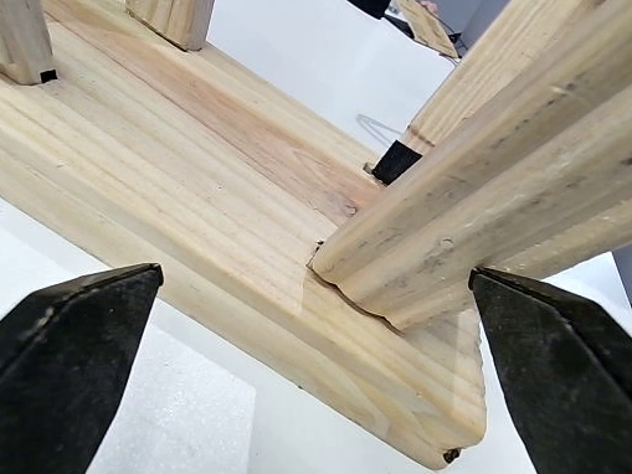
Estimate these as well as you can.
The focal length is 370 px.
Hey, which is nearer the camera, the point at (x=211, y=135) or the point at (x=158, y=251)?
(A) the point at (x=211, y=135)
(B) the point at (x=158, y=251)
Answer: B
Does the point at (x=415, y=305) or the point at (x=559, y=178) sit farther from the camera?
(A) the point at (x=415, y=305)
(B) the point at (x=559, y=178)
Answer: A
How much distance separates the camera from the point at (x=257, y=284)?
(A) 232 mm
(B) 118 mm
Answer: B
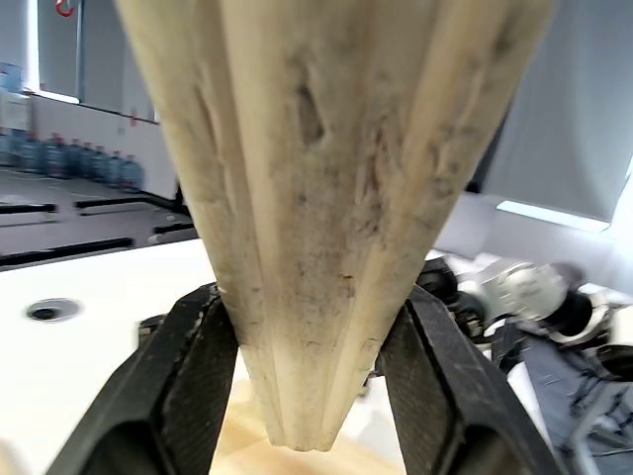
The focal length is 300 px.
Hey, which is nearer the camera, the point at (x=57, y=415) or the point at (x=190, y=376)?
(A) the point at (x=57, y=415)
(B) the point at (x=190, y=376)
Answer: B
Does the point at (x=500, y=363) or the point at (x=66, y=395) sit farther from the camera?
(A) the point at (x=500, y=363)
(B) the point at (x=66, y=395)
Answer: B
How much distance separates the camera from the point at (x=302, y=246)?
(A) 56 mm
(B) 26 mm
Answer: A
